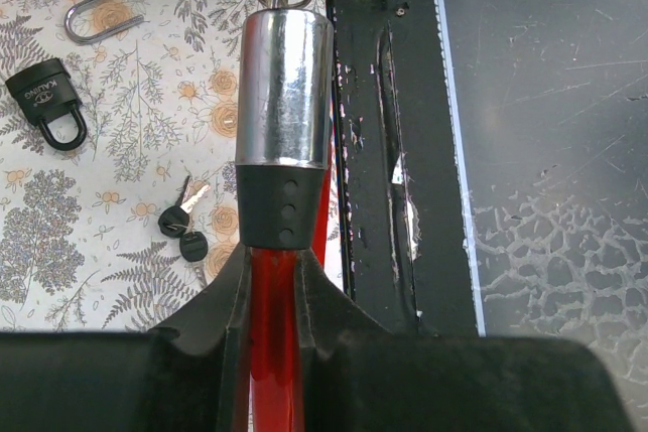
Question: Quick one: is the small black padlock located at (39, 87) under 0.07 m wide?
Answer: Yes.

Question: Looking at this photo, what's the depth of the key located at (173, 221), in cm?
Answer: The key located at (173, 221) has a depth from the camera of 41.4 cm.

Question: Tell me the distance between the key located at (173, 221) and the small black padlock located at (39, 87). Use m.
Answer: distance from the key located at (173, 221) to the small black padlock located at (39, 87) is roughly 0.185 m

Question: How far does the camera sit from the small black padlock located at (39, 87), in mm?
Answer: The camera sees the small black padlock located at (39, 87) at a depth of 417 mm.

